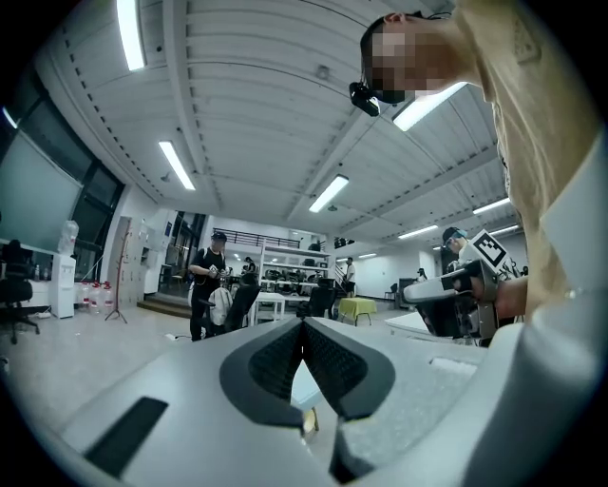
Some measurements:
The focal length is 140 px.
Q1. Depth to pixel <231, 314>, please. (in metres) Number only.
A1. 1.496

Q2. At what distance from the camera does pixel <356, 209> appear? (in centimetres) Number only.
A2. 359.5

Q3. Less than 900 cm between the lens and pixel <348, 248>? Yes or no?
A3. yes

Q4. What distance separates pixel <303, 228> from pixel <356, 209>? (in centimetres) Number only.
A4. 183.9

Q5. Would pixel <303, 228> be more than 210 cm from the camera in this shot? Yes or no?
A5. yes

